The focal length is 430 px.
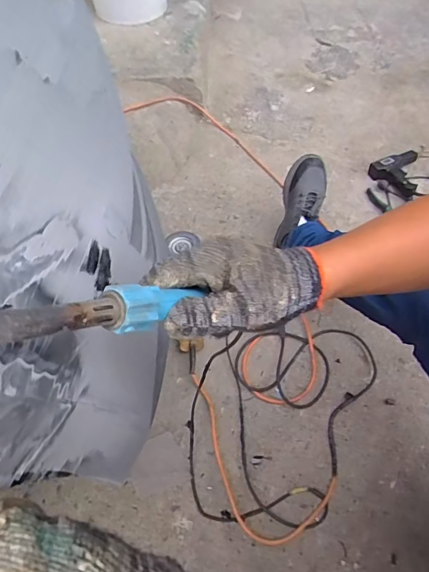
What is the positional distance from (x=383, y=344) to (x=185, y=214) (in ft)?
2.079

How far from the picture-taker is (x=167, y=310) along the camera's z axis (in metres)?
0.279

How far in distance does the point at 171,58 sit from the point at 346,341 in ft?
3.692

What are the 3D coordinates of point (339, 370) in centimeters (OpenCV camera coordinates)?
(26.4, 17.8, 89.7)

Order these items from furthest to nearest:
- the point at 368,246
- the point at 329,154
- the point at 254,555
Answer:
the point at 329,154, the point at 254,555, the point at 368,246

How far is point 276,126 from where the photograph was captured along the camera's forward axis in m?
1.468

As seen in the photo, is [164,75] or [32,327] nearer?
[32,327]

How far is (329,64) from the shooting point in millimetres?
1671

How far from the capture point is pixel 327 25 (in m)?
1.869

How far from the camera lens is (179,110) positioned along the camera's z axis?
1406 millimetres

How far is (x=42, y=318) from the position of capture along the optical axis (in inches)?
8.06

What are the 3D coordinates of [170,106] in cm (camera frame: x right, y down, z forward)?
(-14.3, -58.0, 139.2)

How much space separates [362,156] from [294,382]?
805 millimetres

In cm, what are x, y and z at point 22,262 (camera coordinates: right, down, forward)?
(-10.5, -1.3, 23.7)

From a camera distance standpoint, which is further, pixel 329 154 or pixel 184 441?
pixel 329 154

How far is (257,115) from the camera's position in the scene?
59.73 inches

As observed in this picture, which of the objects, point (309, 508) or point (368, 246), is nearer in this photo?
point (368, 246)

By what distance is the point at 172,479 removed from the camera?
769 millimetres

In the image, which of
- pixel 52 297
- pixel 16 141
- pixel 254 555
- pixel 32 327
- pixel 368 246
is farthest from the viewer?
pixel 254 555

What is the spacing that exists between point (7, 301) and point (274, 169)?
1214 mm

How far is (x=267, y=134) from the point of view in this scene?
1443mm

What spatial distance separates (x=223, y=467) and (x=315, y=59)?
161.8 centimetres

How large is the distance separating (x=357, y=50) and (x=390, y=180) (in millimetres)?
802
